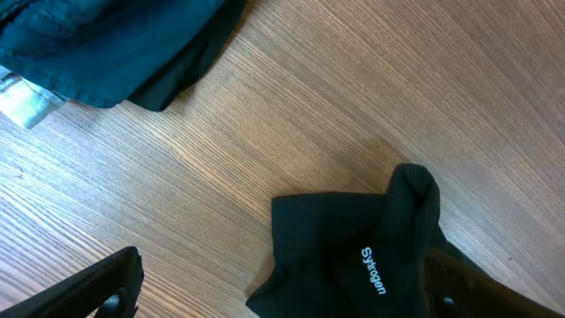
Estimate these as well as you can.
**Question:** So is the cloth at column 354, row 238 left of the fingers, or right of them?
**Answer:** right

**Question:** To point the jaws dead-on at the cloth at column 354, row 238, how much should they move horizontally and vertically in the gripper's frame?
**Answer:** 3.0 in to the right and 5.4 in down

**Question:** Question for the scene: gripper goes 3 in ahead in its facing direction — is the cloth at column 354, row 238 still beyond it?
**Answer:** yes

